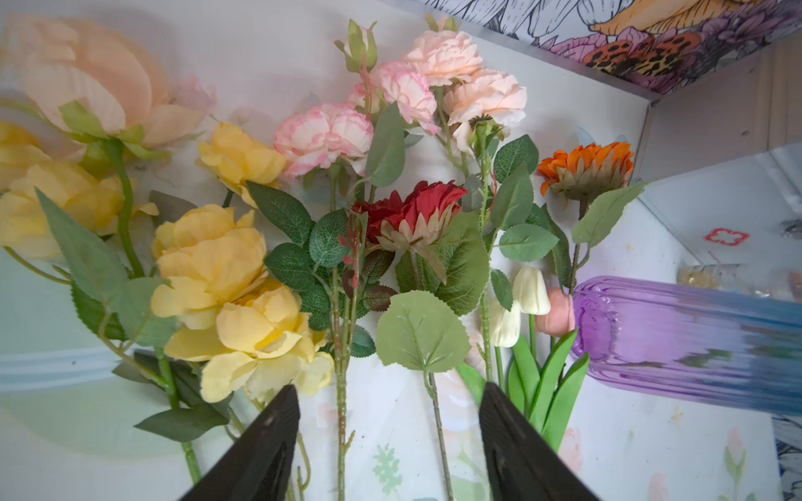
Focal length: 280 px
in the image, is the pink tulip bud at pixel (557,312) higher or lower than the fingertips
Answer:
higher
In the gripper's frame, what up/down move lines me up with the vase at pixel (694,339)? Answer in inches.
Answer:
down by 2.9
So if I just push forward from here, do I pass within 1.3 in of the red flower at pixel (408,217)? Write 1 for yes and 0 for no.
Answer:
1
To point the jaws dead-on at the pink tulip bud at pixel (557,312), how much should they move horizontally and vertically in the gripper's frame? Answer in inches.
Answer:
right by 6.2, down by 3.5
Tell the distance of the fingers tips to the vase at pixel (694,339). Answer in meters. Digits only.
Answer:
0.264
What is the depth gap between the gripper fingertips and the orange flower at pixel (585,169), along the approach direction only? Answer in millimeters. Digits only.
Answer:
211
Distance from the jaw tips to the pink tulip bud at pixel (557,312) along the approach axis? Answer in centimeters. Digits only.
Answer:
14.7
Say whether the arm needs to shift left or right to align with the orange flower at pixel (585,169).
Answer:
right
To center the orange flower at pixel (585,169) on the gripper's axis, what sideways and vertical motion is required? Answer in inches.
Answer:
right by 7.4, up by 1.0
